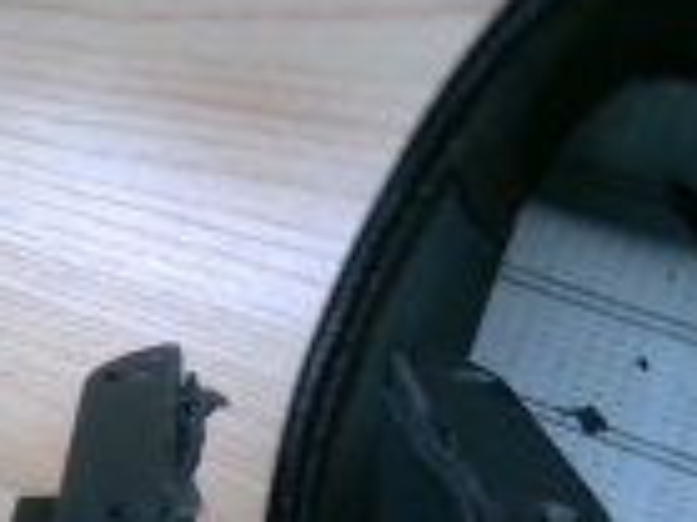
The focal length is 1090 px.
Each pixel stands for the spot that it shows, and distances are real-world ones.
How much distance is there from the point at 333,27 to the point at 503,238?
51 millimetres

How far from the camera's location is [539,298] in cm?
17.6

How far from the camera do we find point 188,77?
20.1cm

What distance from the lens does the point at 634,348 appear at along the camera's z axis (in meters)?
0.172

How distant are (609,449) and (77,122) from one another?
0.110 m

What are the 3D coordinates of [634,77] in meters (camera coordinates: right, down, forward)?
(0.042, -0.027, 0.175)

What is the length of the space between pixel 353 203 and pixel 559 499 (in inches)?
4.49

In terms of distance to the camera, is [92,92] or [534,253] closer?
[534,253]

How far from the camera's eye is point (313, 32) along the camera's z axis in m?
0.198

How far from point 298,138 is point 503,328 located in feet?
0.163

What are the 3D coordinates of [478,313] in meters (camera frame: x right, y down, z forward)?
(0.020, 0.009, 0.175)

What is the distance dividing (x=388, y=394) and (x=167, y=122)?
0.110 m

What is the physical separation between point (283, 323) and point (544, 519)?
0.371 feet

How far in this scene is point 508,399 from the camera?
97mm

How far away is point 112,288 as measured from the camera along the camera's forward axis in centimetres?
19.4

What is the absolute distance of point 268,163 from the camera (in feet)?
0.636

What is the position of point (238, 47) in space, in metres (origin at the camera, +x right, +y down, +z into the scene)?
(-0.020, -0.038, 0.200)

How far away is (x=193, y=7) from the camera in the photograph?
0.669 ft

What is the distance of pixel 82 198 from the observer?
19.9 cm
